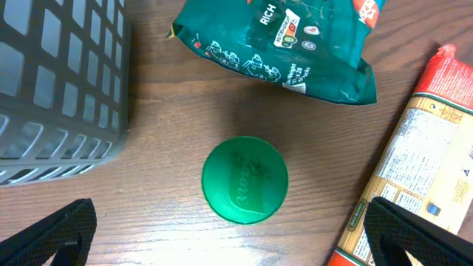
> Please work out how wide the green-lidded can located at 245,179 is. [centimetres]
6
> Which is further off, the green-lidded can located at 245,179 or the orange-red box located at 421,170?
orange-red box
